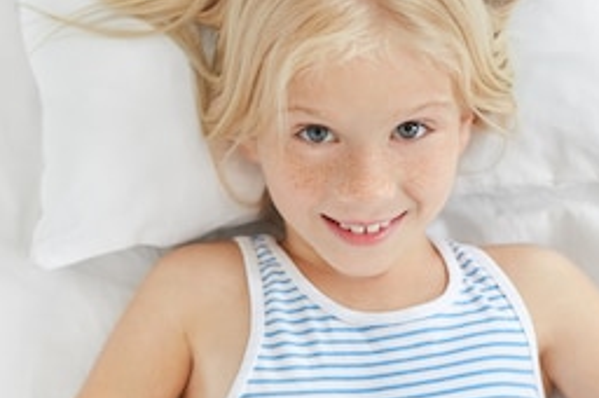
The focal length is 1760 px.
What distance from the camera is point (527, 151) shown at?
1.50 meters

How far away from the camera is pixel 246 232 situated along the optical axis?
1547 millimetres

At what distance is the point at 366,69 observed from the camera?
4.25 feet

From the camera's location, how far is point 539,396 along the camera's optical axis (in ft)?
4.69

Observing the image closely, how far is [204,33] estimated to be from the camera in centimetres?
145

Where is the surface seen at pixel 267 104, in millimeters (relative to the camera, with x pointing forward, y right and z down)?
(1323, -23, -71)

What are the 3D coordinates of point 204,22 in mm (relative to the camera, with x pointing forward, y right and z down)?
(1433, -76, -142)

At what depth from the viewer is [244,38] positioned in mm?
1356

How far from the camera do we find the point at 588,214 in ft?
5.07

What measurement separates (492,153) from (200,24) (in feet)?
0.89

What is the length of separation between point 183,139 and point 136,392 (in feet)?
0.69

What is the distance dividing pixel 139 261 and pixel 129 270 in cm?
1

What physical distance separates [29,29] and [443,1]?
14.0 inches

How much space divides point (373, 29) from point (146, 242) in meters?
0.29

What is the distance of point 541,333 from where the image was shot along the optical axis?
57.0 inches

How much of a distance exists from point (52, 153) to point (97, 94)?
0.06 metres

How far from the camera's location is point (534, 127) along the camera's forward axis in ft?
4.90

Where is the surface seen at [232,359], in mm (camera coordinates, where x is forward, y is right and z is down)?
(1405, -53, 128)
